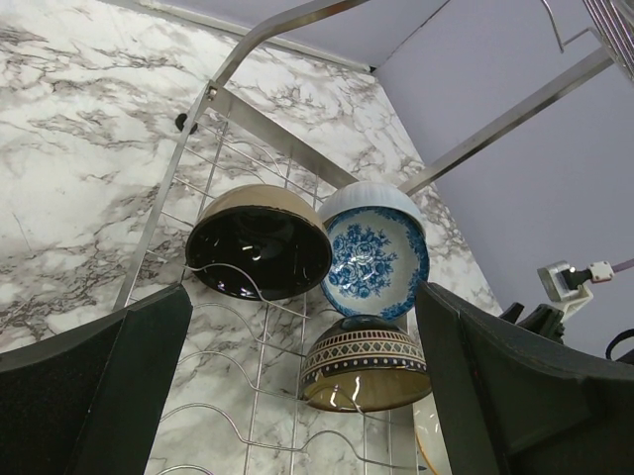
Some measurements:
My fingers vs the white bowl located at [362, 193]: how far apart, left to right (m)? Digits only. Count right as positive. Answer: +0.047
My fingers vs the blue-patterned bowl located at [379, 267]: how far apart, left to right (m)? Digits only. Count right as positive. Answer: +0.072
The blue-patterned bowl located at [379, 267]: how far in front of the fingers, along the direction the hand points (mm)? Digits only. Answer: 165
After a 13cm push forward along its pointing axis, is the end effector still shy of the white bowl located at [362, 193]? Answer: yes
